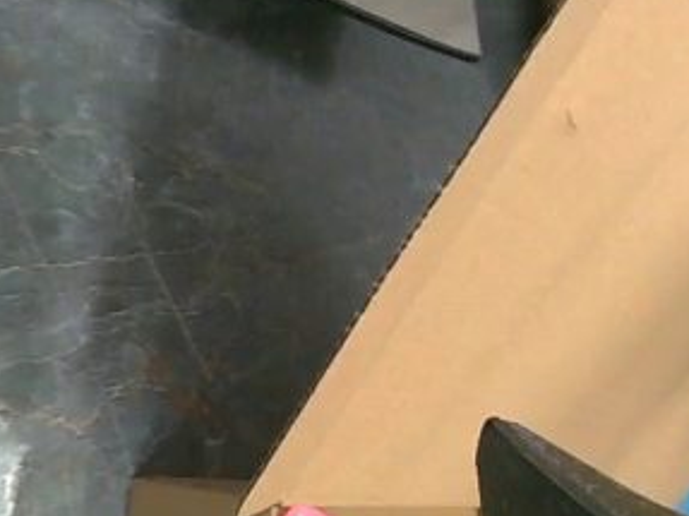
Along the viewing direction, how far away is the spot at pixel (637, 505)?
10.6 cm.
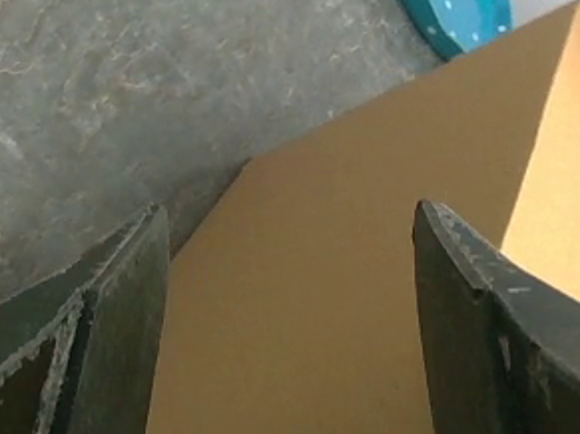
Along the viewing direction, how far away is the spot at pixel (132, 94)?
34.9 cm.
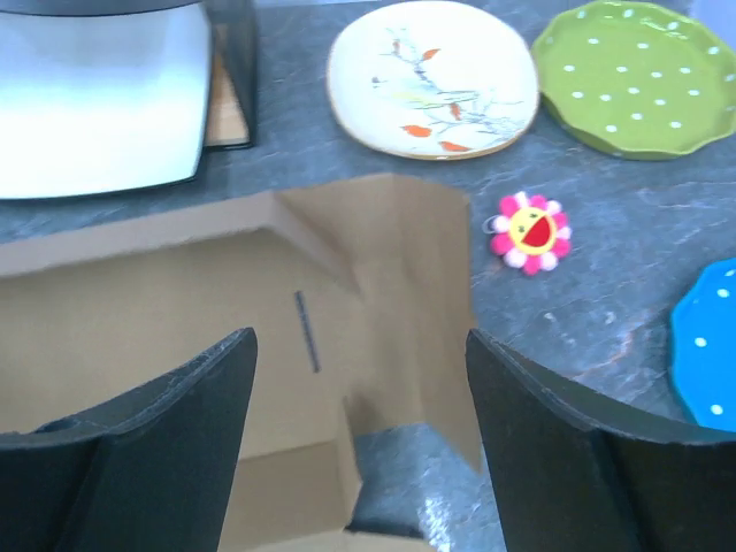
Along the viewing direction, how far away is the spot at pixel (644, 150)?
38.2 cm.
